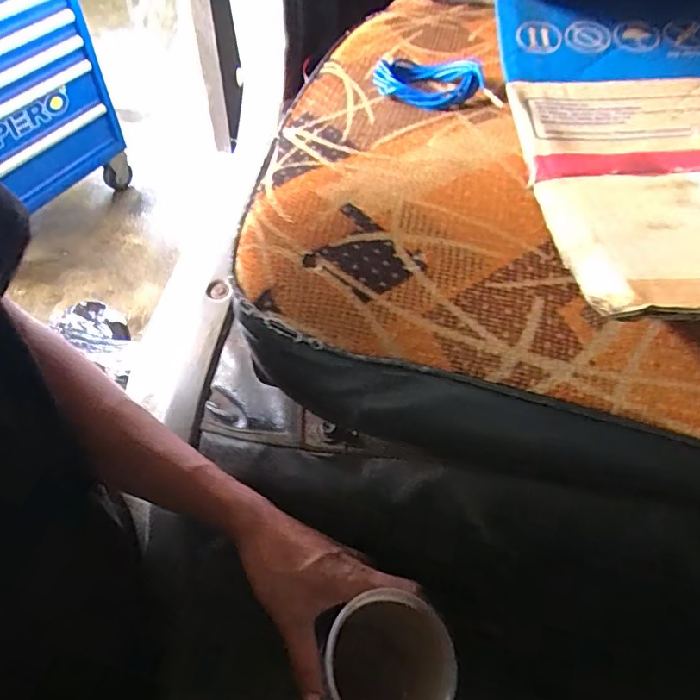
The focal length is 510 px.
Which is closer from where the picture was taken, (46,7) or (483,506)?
(483,506)

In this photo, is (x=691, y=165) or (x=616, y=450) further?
(x=691, y=165)

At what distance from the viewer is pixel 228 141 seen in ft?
3.71

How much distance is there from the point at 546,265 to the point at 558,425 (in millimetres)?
92

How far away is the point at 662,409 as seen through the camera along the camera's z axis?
0.853 ft

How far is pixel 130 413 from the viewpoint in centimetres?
42.2

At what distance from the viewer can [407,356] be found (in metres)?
0.27

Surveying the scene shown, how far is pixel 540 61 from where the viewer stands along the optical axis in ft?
1.39

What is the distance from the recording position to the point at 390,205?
0.32 metres

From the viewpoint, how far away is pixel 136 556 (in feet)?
1.69

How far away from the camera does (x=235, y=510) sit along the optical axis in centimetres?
41.2

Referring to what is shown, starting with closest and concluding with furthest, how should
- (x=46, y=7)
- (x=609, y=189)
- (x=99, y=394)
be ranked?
(x=609, y=189)
(x=99, y=394)
(x=46, y=7)

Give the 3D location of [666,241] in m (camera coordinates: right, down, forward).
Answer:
(0.161, -0.055, 0.262)

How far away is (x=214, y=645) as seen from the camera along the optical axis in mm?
529

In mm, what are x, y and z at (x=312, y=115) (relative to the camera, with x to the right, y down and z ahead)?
(-29, -181, 396)

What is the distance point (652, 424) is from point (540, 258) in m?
0.11

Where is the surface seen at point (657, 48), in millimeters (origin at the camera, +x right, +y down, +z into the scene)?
(254, -249, 425)

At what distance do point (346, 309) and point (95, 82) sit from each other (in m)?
2.00

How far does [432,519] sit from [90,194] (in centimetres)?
219.9

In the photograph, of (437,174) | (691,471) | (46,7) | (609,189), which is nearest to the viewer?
(691,471)

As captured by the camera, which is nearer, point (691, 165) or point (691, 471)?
point (691, 471)

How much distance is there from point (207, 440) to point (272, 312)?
0.787ft

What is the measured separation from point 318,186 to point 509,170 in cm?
12.8
